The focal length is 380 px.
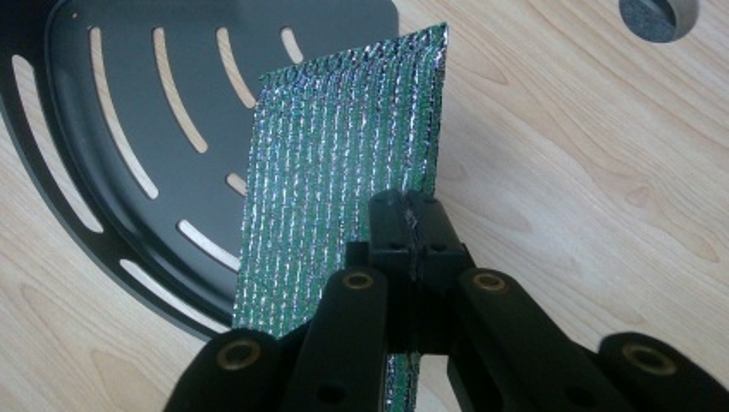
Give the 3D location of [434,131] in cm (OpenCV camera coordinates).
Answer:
(2.1, -2.3, 11.3)

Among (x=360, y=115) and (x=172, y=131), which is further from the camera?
(x=172, y=131)

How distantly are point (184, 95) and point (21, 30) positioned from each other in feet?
0.33

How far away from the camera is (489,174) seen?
226 mm

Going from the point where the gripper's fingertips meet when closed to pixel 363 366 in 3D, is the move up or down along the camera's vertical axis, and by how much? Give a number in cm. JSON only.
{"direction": "down", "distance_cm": 1.6}

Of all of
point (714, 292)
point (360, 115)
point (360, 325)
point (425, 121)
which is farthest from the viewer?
point (714, 292)

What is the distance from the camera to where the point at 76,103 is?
0.23 metres

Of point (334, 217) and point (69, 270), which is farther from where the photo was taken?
point (69, 270)

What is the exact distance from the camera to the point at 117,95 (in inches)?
9.09

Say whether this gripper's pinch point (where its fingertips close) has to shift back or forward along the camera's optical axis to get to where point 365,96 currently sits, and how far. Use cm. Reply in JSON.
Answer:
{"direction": "forward", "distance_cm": 2.4}

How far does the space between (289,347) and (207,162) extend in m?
0.19

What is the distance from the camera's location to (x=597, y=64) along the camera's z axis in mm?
232

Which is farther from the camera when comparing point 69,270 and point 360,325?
point 69,270

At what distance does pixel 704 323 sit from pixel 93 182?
1.223ft

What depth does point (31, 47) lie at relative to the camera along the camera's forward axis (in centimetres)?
22.5

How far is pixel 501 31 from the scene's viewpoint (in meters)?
0.23

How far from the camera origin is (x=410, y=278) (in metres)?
0.08

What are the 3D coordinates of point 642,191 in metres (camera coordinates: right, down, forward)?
(0.169, -0.009, 0.225)

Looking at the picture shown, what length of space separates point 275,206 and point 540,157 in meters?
0.16

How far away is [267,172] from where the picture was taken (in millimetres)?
169

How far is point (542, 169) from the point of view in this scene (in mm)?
226

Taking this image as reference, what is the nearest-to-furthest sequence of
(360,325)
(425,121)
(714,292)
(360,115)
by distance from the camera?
(360,325), (425,121), (360,115), (714,292)

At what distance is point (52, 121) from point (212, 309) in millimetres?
151

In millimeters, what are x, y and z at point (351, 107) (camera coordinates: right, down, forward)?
(-5, -37, 141)

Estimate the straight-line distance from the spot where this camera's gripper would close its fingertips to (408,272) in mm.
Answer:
33

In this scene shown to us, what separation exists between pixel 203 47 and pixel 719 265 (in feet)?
1.11

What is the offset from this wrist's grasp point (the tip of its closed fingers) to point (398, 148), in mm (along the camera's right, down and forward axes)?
(2, -25, 12)
